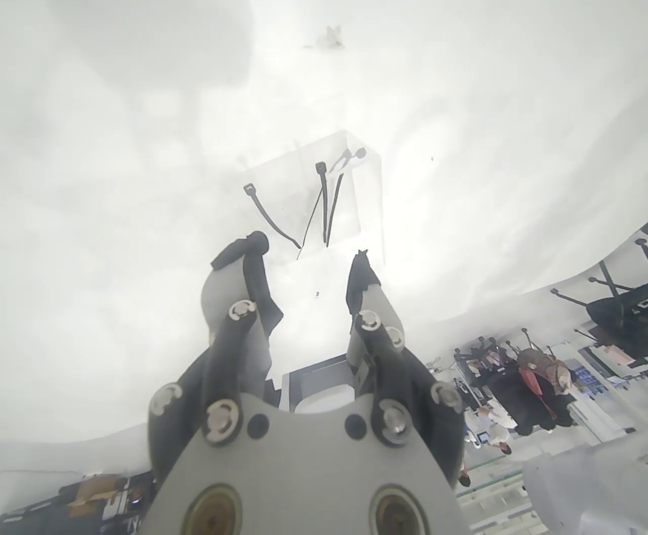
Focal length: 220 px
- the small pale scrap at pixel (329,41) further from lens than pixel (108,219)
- no
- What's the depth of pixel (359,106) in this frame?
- 0.137 m
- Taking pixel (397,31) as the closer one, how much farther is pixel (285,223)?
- 0.066 m
